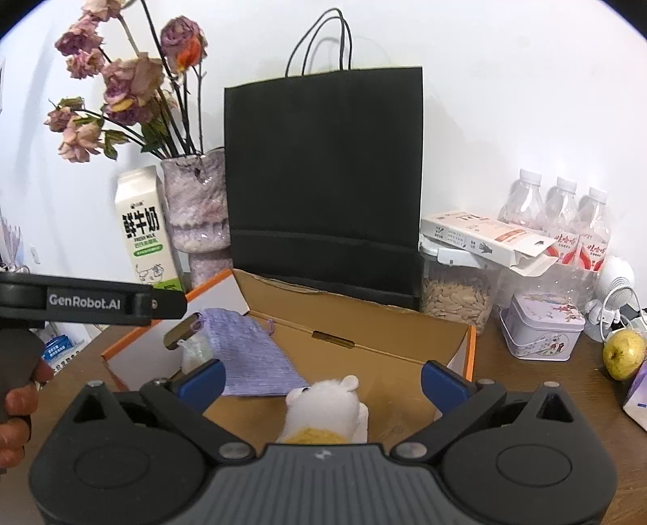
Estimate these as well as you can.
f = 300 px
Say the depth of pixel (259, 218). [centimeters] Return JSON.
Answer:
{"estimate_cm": 37.7}
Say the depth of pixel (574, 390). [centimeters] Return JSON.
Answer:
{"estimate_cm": 25.9}
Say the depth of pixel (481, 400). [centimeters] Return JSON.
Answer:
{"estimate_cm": 7.4}
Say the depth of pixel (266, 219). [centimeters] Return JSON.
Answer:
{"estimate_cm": 37.3}
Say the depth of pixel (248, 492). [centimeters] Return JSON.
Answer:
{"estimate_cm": 4.3}
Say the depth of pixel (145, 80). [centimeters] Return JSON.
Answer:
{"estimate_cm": 23.7}
